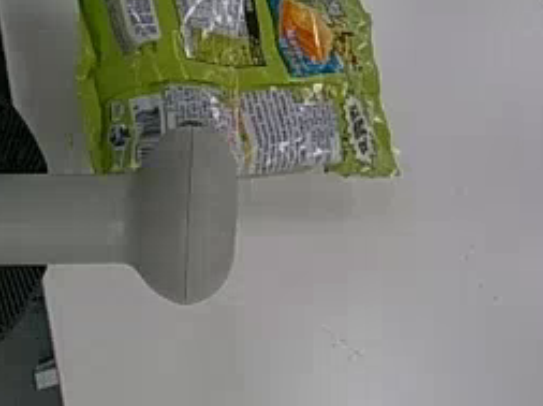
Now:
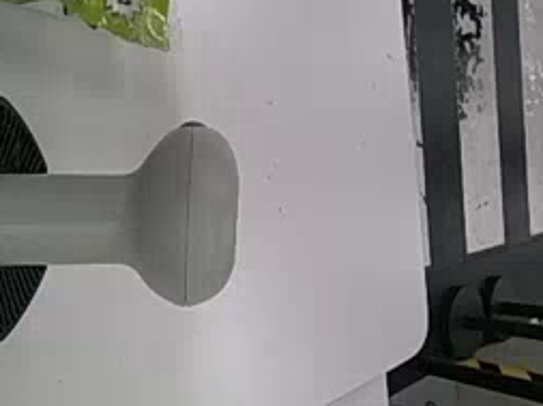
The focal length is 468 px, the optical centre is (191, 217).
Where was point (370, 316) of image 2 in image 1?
out of view
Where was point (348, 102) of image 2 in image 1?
[540, 181]
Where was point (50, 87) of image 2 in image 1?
[307, 219]
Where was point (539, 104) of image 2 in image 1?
out of view
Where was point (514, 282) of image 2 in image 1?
out of view
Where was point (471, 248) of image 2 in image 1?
out of view
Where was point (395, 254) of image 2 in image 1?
out of view
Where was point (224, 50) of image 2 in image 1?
[425, 161]
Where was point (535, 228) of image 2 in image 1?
out of view
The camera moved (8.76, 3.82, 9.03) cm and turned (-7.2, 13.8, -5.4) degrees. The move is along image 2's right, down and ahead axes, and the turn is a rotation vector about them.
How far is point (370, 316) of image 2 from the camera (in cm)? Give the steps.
In image 1: out of view, so can't triangulate
Estimated depth ≈ 46.1 cm
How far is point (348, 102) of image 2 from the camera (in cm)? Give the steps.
In image 1: (540, 181)
Lens distortion: small
With the camera's turn undone = (540, 181) rotated by (7.2, -13.8, 5.4) degrees = (396, 154)
Parallax in y = 154 - 102 = 52 px
Pixels from centre = 154 - 217 = -63 px
Depth = (focal length · move down - pixels from centre · move ahead) / parallax = (468 · 3.82 - (-63) · 9.03) / 52 = (1787.76 - (-568.89)) / 52 = 2356.65 / 52 = 45.3 cm
